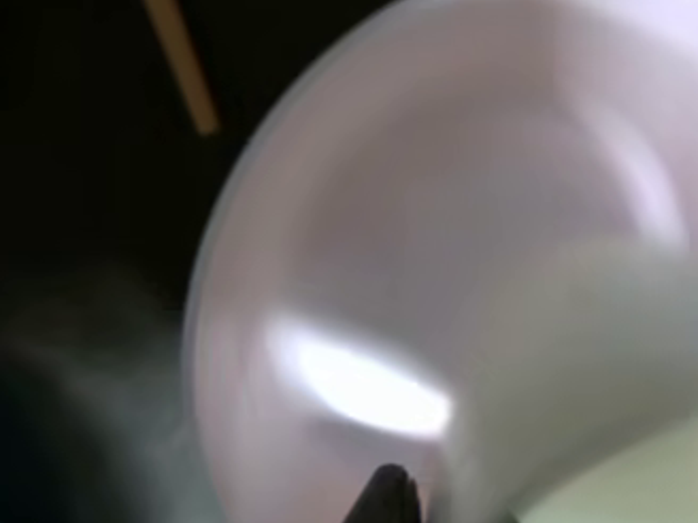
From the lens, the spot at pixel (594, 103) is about 13.9 centimetres away.
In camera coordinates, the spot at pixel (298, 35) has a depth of 13.5 centimetres.
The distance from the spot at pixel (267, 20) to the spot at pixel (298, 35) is 0.6 centimetres.
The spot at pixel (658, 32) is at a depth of 12.8 centimetres.
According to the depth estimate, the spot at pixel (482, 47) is 13.5 centimetres from the camera.
